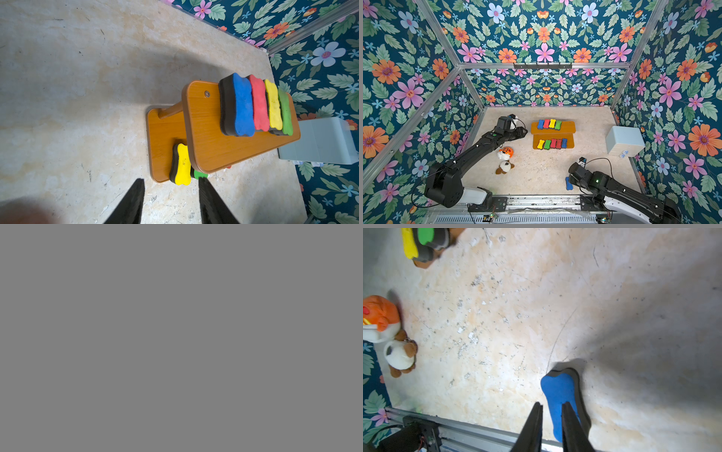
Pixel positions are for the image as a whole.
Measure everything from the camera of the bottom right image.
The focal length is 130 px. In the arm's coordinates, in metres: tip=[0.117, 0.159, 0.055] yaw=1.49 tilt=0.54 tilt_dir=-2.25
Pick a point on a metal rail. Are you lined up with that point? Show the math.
Metal rail: at (480, 432)
Going straight down, the gripper lands at: (562, 388)
Offset right in the picture ≈ -0.165 m
Offset up in the picture ≈ -0.137 m
Picture right, in the arm's axes = (cos(yaw), sin(yaw)) = (cos(1.49), sin(1.49)) = (0.081, 0.997)
Picture up, in the arm's axes = (-sin(yaw), cos(yaw)) = (-0.997, 0.081)
Move = offset right * picture right + offset up * picture up = -0.165 * (0.081, 0.997) + (-0.137) * (-0.997, 0.081) = (0.123, -0.176) m
Target = tip + move = (0.117, 0.159) + (0.123, -0.176) = (0.240, -0.017) m
Distance to move = sqrt(0.123^2 + (-0.176)^2) = 0.215 m
Lined up (within 0.02 m)? 0.215 >= 0.02, so no
